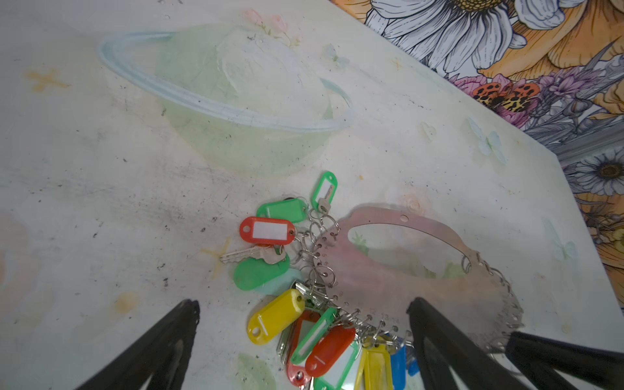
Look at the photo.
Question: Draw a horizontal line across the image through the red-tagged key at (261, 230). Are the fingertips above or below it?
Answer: The fingertips appear below the red-tagged key at (261, 230) in the image.

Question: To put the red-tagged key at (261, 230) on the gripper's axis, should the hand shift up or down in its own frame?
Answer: Move down.

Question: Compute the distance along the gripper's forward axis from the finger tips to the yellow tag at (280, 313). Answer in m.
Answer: Around 0.050 metres forward.

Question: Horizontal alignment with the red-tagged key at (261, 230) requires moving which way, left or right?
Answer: That's left.

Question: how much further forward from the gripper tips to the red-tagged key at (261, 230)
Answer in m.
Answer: 0.097 metres along the approach axis.

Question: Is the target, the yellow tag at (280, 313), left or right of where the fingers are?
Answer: Easy: left.

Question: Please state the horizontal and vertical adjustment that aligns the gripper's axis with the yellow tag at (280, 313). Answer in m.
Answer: Shift 0.017 metres left and 0.070 metres down.

